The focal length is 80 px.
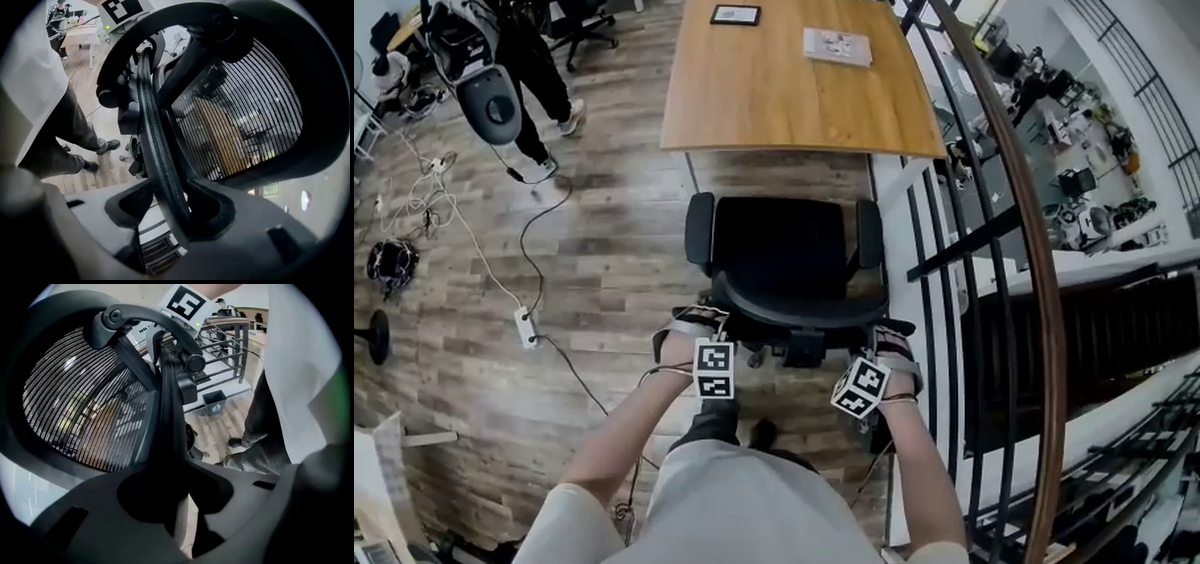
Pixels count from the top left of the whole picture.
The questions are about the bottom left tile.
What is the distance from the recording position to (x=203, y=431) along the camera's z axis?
1043 mm

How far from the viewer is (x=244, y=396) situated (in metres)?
0.986

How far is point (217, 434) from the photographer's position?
0.953 metres

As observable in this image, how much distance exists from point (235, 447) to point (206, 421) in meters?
0.480

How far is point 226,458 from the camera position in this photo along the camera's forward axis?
0.721 meters

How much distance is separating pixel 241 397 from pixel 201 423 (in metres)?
0.737

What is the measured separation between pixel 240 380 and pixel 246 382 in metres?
0.163

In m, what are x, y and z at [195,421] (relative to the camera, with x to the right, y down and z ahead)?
(0.294, -0.016, 1.141)

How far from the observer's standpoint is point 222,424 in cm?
97.4

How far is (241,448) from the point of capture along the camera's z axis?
0.766 meters

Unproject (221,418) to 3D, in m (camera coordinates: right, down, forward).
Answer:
(0.619, -0.059, 1.012)

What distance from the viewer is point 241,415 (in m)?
0.915

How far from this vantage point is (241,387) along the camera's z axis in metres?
0.995
